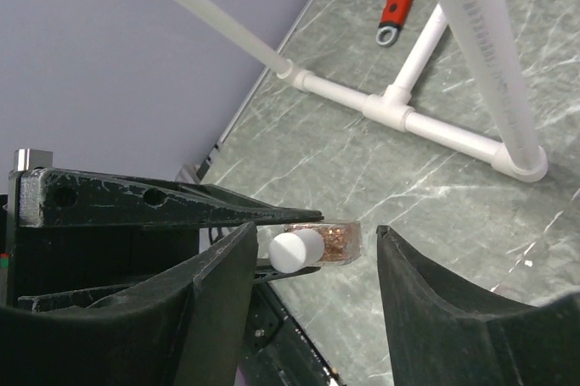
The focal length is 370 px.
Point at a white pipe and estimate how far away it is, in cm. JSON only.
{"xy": [473, 2], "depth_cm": 14.7}
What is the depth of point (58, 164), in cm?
58.9
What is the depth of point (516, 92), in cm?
21.9
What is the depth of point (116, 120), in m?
0.607
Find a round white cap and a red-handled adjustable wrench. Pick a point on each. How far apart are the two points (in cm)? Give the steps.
Round white cap: pixel (295, 246), depth ≈ 14.9 cm
Red-handled adjustable wrench: pixel (388, 31), depth ≈ 53.5 cm
Offset in the image plane ≈ 26.6 cm
Depth offset = 53.5 - 14.9 = 38.6 cm
Distance = √(offset in the image plane² + depth offset²) = √(26.6² + 38.6²) = 46.9 cm
